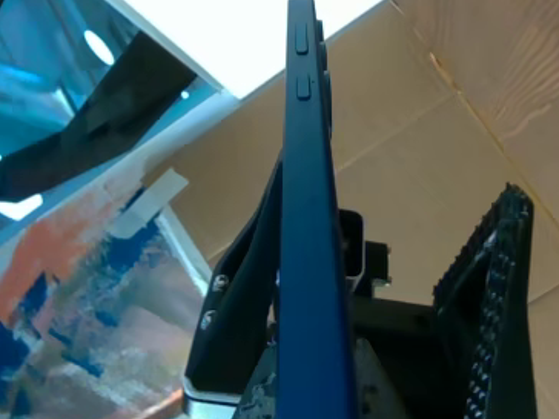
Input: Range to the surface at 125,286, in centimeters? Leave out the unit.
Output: 96
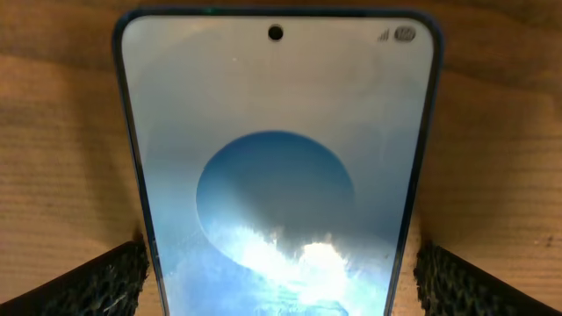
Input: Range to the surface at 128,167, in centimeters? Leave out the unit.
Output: 8
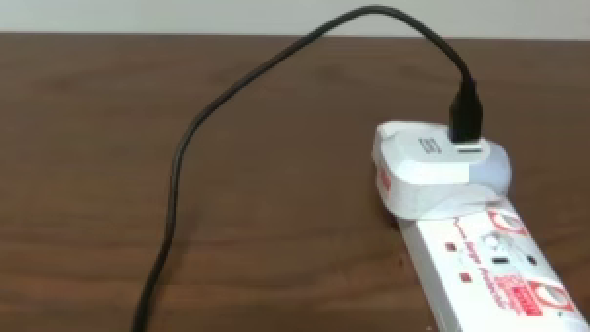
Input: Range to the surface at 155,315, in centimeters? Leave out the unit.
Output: 32
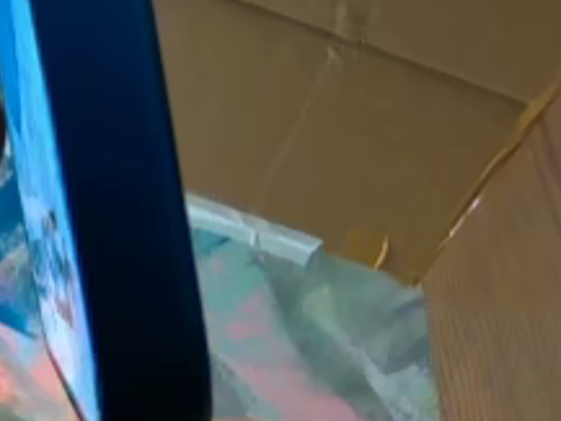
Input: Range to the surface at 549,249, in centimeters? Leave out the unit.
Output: 68
